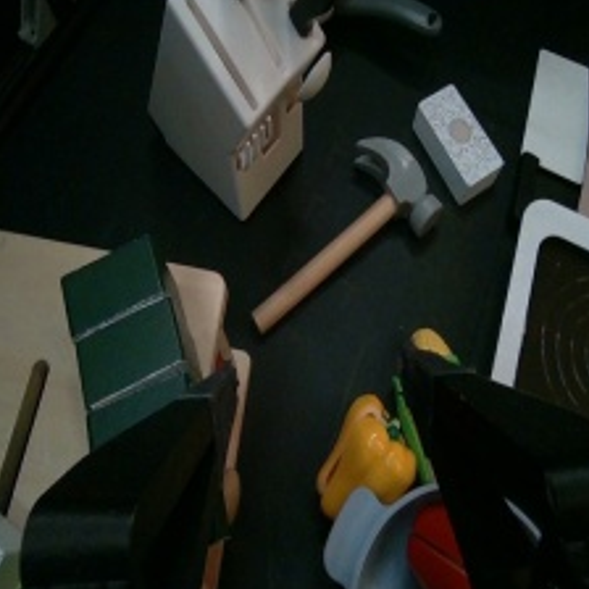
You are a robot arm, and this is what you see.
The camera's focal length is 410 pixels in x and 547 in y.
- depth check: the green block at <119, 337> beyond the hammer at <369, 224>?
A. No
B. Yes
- A. No
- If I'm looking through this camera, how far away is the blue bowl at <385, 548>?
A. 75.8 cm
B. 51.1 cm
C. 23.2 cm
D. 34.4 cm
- C. 23.2 cm
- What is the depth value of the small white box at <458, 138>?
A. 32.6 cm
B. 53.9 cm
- A. 32.6 cm
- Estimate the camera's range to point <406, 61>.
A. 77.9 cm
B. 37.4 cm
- B. 37.4 cm
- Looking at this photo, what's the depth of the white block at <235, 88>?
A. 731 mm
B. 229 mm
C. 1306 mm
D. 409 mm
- B. 229 mm
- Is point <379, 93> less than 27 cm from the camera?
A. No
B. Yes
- A. No
